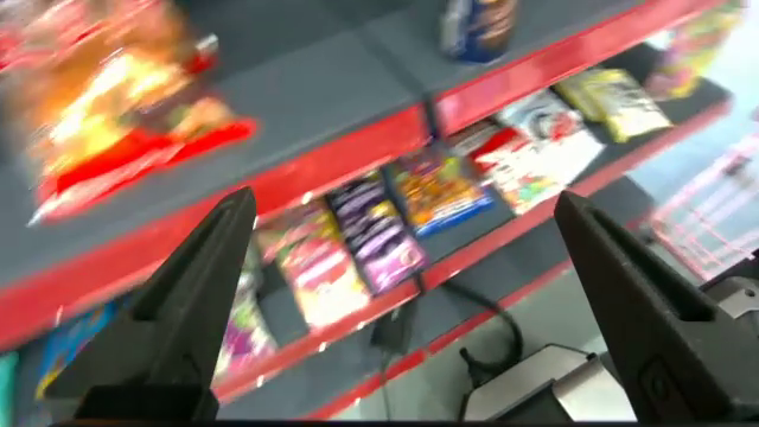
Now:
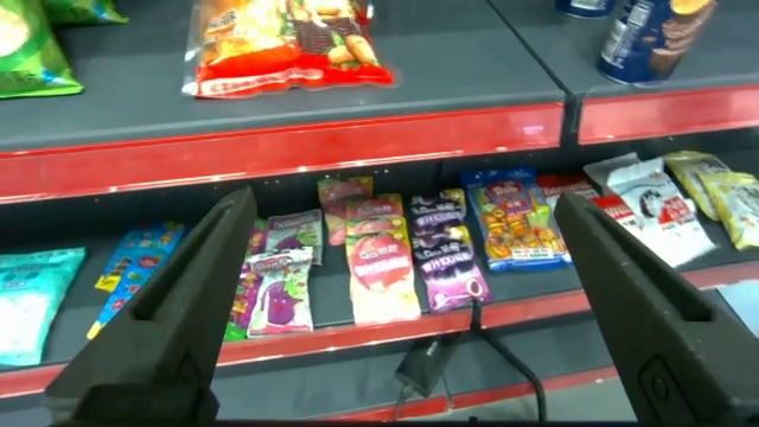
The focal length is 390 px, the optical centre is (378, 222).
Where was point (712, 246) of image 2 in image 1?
[601, 147]
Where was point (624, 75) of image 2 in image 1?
[470, 56]
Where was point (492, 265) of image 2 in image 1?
[419, 231]
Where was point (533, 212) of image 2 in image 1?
[443, 168]
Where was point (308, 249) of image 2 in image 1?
[248, 274]
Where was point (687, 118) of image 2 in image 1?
[531, 80]
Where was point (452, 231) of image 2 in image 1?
[376, 210]
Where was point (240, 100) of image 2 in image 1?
[104, 202]
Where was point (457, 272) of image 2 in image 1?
[390, 248]
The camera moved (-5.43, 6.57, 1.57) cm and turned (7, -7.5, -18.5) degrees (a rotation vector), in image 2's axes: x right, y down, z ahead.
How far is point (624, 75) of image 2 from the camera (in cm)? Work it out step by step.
In image 1: (470, 56)
Lens distortion: small
Without the rotation = (470, 56) rotated by (-7, 7.5, 18.5) degrees = (562, 148)
Parallax in y = 148 - 75 = 73 px
Pixels from centre = 148 - 222 = -74 px
Depth = (focal length * move down - pixels from centre * move ahead) / parallax = (390 * 6.57 - (-74) * 1.57) / 73 = (2562.3 - (-116.18)) / 73 = 2678.48 / 73 = 36.7 cm
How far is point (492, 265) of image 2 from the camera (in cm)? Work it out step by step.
In image 1: (419, 231)
Lens distortion: small
Without the rotation = (419, 231) rotated by (-7, 7.5, 18.5) degrees = (459, 300)
Parallax in y = 300 - 265 = 35 px
Pixels from centre = 300 - 222 = 78 px
Depth = (focal length * move down - pixels from centre * move ahead) / parallax = (390 * 6.57 - 78 * 1.57) / 35 = (2562.3 - 122.46) / 35 = 2439.84 / 35 = 69.7 cm
